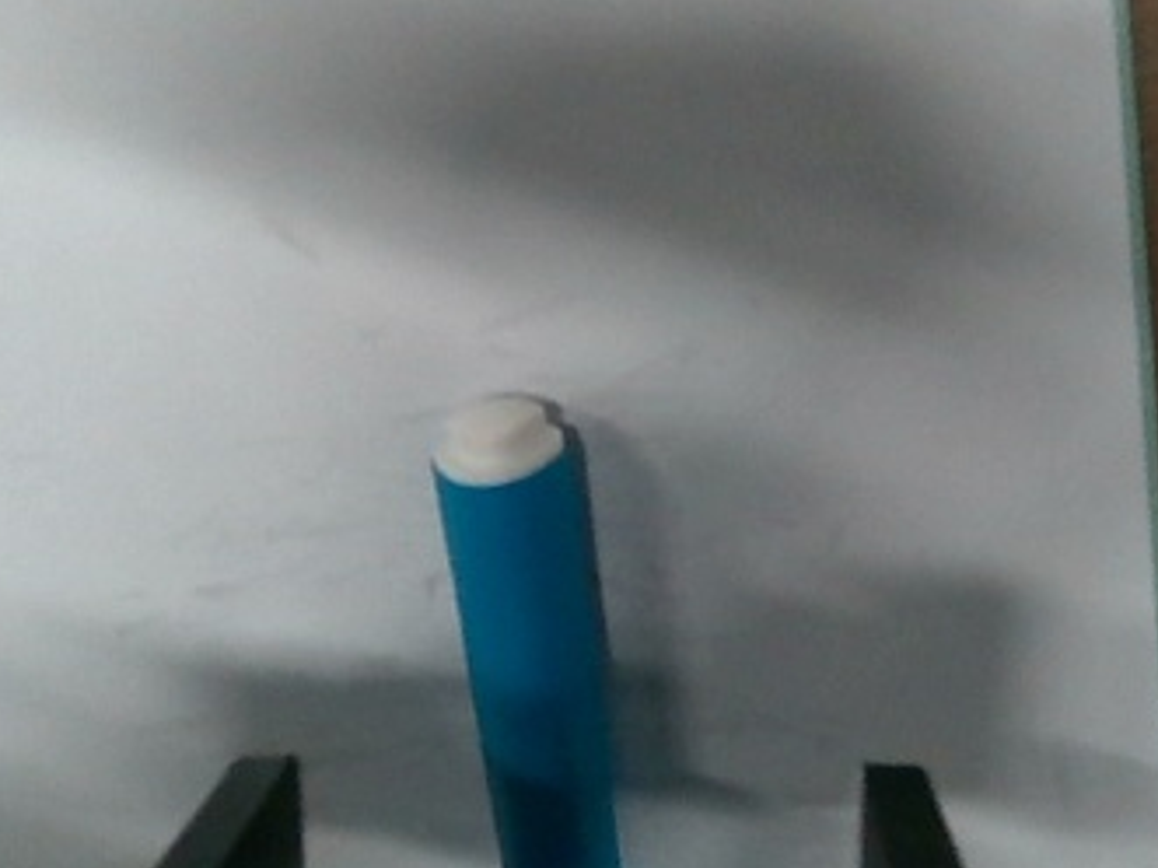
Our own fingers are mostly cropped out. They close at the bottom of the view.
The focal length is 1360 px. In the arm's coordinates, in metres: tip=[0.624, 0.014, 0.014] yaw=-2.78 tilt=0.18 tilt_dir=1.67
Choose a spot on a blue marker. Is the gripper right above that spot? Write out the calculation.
Blue marker: pixel (526, 754)
Going straight down, the gripper lands at: (594, 805)
Error right in the picture ≈ -0.009 m
Error up in the picture ≈ 0.009 m
Picture right, in the arm's axes = (cos(yaw), sin(yaw)) = (cos(-2.78), sin(-2.78)) = (-0.935, -0.354)
Picture up, in the arm's axes = (-sin(yaw), cos(yaw)) = (0.354, -0.935)
Move = error right · picture right + error up · picture up = -0.009 · (-0.935, -0.354) + 0.009 · (0.354, -0.935) = (0.012, -0.005) m
Goal = tip + move = (0.624, 0.014) + (0.012, -0.005) = (0.636, 0.009) m
Distance to move = √(0.012² + (-0.005)²) = 0.013 m
Lined up (within 0.02 m)? 0.013 < 0.02, so yes
